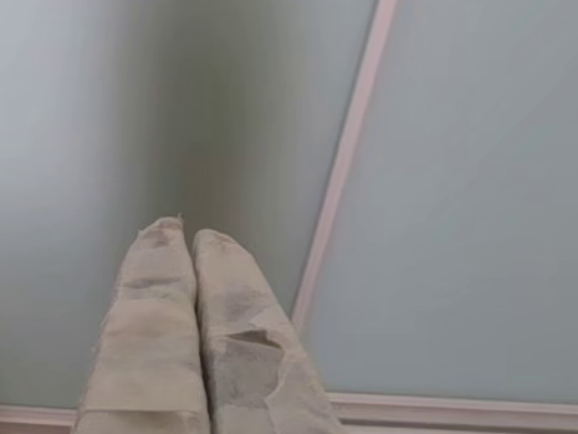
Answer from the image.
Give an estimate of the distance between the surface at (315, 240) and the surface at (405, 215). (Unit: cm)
They're about 7.1 cm apart.
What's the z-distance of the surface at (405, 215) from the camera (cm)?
Roughly 66.7 cm.
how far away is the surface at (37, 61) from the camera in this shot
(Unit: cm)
I'd estimate 52.9 cm.
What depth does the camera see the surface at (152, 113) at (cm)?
About 56.8 cm.
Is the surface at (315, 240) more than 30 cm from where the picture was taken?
Yes
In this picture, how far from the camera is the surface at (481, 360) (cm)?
Somewhere near 80.7 cm.
